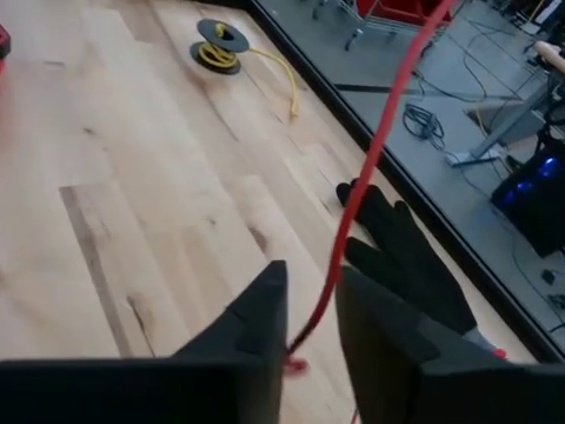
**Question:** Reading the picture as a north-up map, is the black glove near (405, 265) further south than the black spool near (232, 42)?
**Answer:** yes

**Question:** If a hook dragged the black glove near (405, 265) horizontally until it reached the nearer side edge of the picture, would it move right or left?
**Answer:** right

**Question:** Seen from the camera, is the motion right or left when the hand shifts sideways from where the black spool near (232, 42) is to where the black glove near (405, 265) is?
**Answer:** right

